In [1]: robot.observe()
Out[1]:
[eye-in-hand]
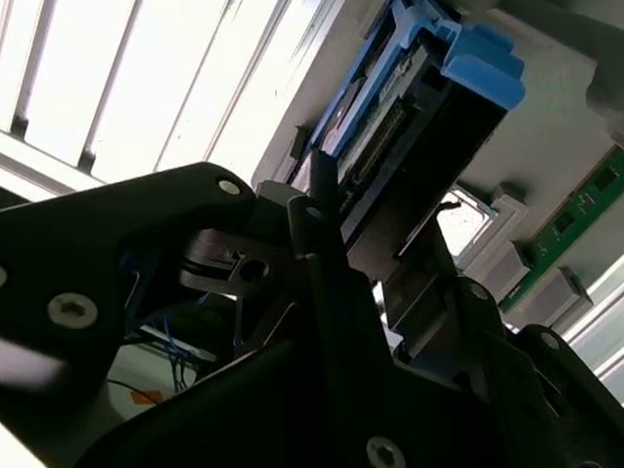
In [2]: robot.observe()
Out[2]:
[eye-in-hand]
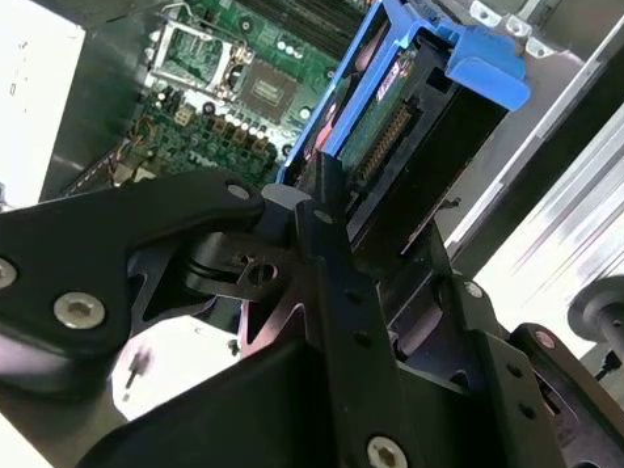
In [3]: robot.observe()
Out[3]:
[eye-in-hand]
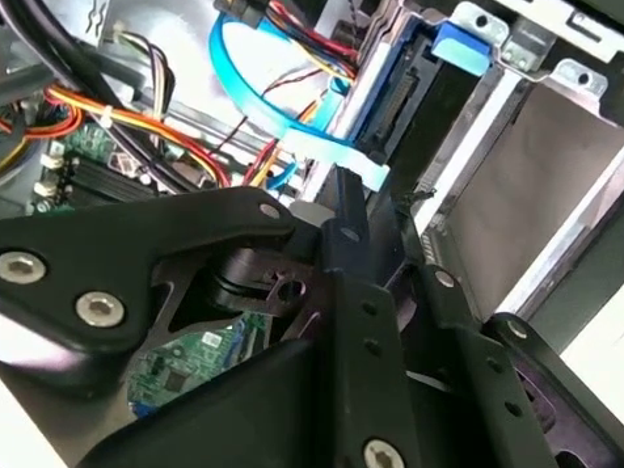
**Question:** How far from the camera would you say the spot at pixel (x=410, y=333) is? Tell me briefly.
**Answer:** Looks like 4.5 inches.

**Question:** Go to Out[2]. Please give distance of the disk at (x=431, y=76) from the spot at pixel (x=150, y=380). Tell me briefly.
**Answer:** Roughly 22.7 inches.

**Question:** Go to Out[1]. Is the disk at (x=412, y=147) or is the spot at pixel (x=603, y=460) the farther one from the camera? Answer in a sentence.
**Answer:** That would be the disk at (x=412, y=147).

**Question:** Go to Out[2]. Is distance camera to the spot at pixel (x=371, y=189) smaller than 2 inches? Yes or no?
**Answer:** No.

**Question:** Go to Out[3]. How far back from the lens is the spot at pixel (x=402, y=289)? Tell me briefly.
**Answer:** Roughly 4.9 inches.

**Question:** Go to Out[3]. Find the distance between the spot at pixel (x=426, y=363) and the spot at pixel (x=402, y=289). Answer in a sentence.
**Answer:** My estimate is 0.9 inches.

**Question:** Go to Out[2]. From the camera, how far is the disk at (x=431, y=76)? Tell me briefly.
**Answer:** Around 4.9 inches.

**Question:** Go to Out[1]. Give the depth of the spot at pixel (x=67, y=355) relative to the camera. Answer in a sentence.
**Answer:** The depth is 2.5 inches.

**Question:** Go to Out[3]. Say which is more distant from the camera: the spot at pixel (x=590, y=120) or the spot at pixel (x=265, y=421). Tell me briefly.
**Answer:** The spot at pixel (x=590, y=120), by depth.

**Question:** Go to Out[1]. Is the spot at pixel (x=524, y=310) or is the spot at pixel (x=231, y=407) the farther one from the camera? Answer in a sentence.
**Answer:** The spot at pixel (x=524, y=310) is the more distant one.

